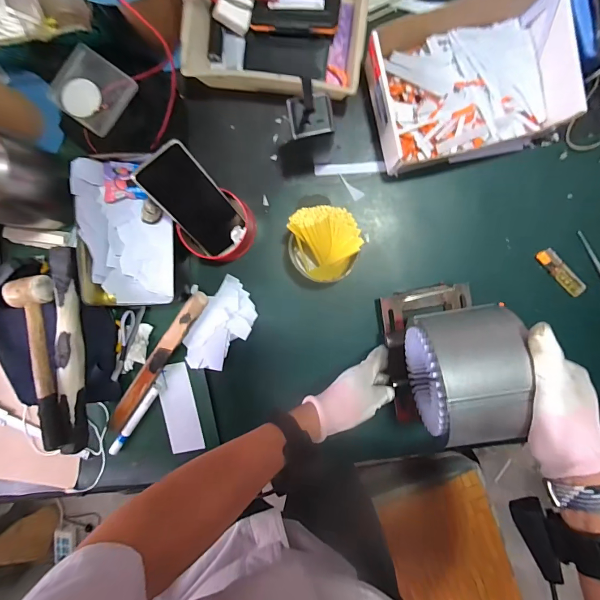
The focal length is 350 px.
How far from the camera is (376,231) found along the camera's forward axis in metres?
0.545

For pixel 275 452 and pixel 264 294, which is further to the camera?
pixel 264 294

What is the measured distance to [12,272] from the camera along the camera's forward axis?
0.524 metres

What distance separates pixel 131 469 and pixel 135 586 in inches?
17.02

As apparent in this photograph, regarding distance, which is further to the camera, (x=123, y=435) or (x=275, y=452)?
(x=123, y=435)

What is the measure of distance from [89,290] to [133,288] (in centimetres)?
6.4

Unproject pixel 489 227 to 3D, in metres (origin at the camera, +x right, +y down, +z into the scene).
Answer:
(0.292, -0.112, 0.534)

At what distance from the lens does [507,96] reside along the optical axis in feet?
1.628

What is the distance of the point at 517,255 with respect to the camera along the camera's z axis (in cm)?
53.9

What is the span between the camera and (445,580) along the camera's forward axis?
2.692 ft

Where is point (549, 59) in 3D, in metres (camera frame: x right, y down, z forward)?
(0.340, -0.328, 0.472)

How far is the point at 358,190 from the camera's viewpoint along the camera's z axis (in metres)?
0.542

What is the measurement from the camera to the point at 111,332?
1.863 feet

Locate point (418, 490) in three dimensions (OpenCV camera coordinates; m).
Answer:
(0.272, 0.436, 0.794)

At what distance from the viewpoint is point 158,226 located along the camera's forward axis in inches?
21.07

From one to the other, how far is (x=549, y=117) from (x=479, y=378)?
0.399 meters

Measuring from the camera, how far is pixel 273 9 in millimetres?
495

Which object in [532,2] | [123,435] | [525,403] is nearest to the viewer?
[525,403]

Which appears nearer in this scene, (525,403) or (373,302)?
(525,403)

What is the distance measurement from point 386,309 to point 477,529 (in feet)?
2.140

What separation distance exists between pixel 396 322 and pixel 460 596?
2.528 feet

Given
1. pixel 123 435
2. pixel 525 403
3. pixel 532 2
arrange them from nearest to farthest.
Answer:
pixel 525 403
pixel 532 2
pixel 123 435
